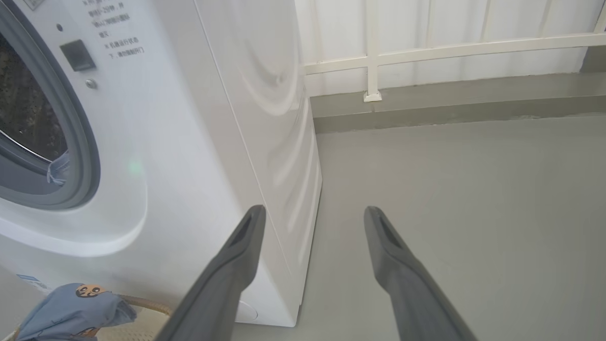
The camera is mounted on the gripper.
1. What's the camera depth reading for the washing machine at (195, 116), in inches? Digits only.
7.3
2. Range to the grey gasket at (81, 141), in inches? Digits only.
9.4
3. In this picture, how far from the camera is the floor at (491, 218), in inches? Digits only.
19.6
